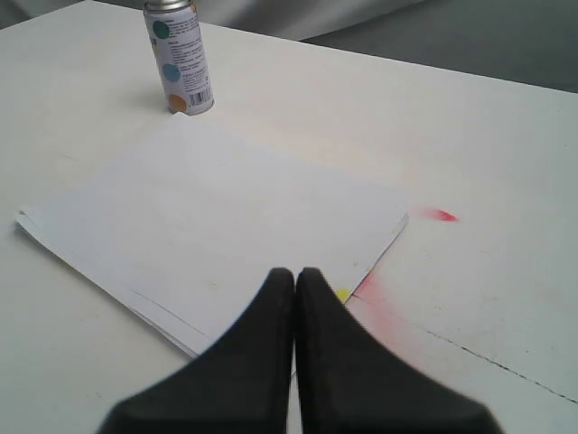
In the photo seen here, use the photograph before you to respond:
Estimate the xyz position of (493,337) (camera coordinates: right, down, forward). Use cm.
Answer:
(14.0, 9.4, 30.6)

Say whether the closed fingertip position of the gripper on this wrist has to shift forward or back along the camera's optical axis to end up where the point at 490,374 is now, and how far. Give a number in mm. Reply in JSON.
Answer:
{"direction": "forward", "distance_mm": 166}

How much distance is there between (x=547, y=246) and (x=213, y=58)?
54.2 centimetres

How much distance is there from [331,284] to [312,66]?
0.41 metres

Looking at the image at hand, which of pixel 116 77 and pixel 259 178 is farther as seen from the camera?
pixel 116 77

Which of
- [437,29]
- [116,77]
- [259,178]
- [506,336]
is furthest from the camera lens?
[437,29]

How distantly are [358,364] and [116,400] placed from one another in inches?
10.66

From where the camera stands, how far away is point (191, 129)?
53.8cm

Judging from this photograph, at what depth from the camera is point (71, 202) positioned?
44.5 cm

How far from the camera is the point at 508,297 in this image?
1.087ft

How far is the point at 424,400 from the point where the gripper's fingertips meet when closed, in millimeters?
65

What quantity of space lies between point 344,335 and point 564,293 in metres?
0.32

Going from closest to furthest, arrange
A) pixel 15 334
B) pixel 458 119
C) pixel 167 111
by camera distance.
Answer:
pixel 15 334, pixel 458 119, pixel 167 111

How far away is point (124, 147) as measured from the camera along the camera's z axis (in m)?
0.52

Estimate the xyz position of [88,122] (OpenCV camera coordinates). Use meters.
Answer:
(-0.258, -0.099, 0.579)

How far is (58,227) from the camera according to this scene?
0.42m

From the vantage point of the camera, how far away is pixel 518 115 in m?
0.52

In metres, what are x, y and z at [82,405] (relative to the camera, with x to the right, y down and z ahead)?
(-0.132, 0.132, 0.288)

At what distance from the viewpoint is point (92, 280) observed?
1.197 ft

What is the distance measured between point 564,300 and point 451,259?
0.266ft

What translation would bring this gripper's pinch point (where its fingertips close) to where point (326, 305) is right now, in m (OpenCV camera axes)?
(0.006, -0.011, -0.026)

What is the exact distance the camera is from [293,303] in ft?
0.32

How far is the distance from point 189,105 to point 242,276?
0.29 m

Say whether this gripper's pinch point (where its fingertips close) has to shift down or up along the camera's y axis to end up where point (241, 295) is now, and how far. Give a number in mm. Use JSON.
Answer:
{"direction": "down", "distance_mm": 40}

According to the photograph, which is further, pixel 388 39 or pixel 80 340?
pixel 388 39

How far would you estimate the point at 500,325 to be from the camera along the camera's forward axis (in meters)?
0.31

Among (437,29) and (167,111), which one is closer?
(167,111)
